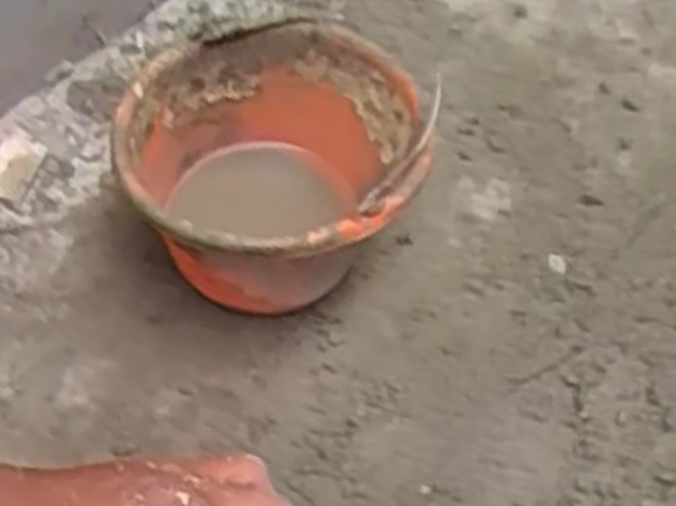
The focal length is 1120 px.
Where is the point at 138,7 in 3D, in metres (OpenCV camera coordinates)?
(-0.189, -0.233, 1.072)

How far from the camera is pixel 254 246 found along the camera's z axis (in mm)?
795

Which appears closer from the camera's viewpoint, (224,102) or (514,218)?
(224,102)

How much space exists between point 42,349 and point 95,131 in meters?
0.222

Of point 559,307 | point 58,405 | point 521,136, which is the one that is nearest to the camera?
point 58,405

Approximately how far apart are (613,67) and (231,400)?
1.812 ft

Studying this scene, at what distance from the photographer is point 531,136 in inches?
43.55

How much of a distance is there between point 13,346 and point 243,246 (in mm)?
245

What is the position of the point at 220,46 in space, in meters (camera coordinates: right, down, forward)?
(-0.094, -0.166, 0.907)

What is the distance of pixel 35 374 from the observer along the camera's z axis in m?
0.904

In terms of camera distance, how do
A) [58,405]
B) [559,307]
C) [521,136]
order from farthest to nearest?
[521,136]
[559,307]
[58,405]

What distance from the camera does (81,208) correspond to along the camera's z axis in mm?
993

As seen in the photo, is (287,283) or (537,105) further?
(537,105)

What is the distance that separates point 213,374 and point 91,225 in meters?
0.180

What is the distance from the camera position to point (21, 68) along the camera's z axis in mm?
962

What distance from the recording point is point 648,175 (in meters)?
1.106

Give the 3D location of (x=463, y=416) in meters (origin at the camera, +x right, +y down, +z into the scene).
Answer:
(0.104, 0.135, 0.928)

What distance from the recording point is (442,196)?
41.64 inches

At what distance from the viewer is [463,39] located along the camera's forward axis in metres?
1.148

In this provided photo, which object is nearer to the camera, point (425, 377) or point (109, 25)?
point (425, 377)

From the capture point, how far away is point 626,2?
48.42 inches

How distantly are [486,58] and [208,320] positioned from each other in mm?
410

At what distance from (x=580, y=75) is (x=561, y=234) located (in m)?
0.200
